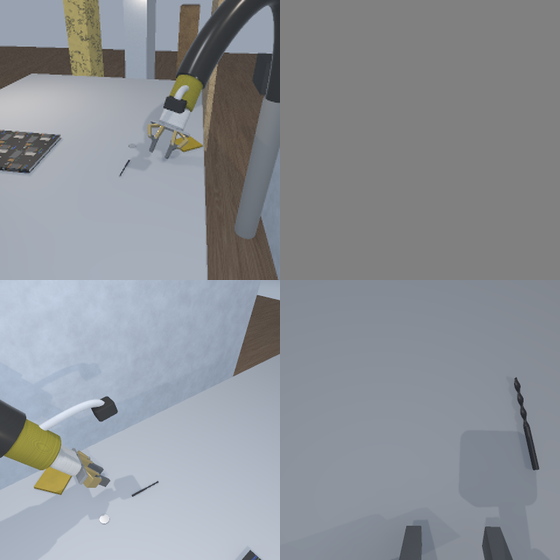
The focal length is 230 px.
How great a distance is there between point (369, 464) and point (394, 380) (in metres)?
0.054

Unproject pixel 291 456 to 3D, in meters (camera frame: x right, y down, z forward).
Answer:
(-0.069, 0.020, 0.125)

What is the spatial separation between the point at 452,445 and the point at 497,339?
0.088 m

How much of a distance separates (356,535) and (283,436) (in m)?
0.066

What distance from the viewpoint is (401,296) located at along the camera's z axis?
0.538 feet

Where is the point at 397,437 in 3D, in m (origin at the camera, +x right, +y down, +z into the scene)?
(-0.014, 0.010, 0.137)

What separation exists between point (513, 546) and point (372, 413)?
0.113 meters

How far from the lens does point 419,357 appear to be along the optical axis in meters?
0.154

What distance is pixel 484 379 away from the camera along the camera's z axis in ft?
0.515

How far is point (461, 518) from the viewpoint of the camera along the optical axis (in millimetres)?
130

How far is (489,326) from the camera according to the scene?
17.0 centimetres

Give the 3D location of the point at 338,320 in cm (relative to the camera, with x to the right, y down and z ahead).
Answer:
(-5.3, -6.5, 15.1)

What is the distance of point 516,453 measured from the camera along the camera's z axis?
146 millimetres

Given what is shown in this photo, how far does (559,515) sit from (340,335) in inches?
7.06

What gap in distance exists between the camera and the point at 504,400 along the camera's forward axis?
0.155m

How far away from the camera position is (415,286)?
0.168 m

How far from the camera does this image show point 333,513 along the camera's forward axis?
0.121 m
